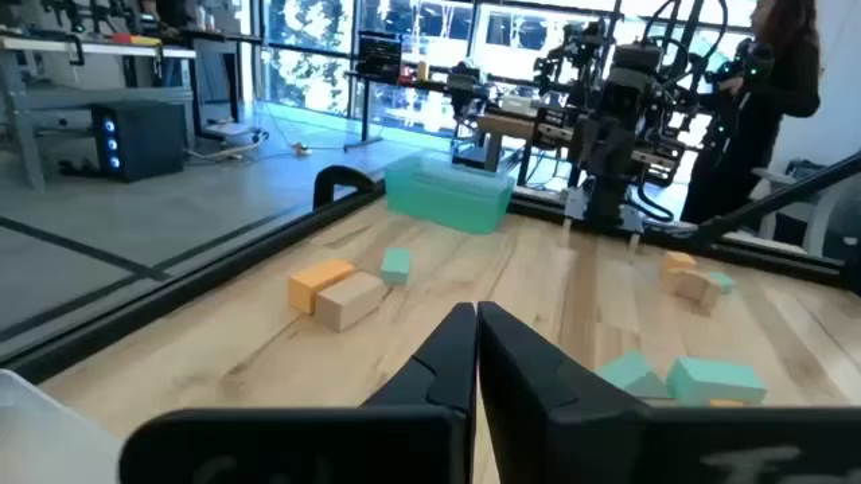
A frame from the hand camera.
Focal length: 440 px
Question: how far forward must the claw go to be level with the light blue block located at [704, 381]
(A) 52.9 cm
(B) 18.8 cm
(C) 88.7 cm
(D) 31.5 cm
Answer: B

Question: Am I supposed to move up or down in my camera frame to point at the light blue block located at [704, 381]?
(A) up
(B) down
Answer: B

Question: Sideways move to line up with the light blue block located at [704, 381], please.
(A) 20.1 cm to the right
(B) 20.1 cm to the left
Answer: A

